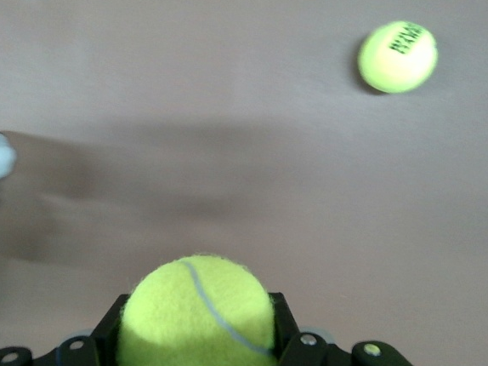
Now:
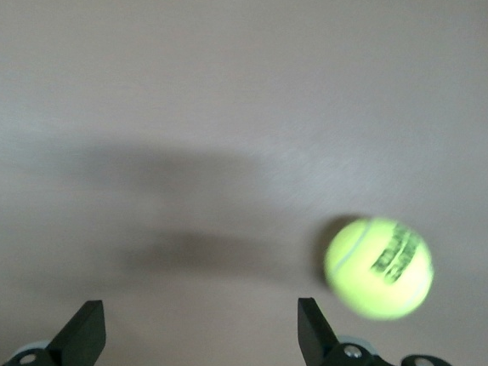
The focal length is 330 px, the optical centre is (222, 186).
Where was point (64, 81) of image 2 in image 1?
out of view
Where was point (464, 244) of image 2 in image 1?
[471, 40]
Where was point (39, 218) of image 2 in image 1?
[153, 69]
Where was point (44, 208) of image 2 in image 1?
[156, 61]
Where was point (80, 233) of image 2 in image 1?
[182, 75]
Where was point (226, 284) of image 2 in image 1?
[287, 97]
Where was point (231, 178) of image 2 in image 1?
[285, 16]
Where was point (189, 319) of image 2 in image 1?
[263, 126]
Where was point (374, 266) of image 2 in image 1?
[390, 46]
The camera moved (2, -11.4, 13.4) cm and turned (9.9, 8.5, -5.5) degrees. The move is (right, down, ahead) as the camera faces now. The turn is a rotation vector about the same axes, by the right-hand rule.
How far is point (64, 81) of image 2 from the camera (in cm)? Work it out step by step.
In image 1: out of view, so can't triangulate
Estimated depth ≈ 27.6 cm
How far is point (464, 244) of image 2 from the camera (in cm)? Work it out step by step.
In image 1: (471, 40)
Lens distortion: small
With the camera's turn undone = (471, 40) rotated by (-9.9, -8.5, 5.5) degrees = (400, 132)
Disparity in y = 132 - 244 = -112 px
Pixels from centre = 132 - 186 = -54 px
Depth = (focal length × move down - pixels from centre × move ahead) / disparity = (330 × (-11.4) - (-54) × 13.4) / (-112) = (-3762 - (-723.6)) / (-112) = -3038.4 / (-112) = 27.1 cm
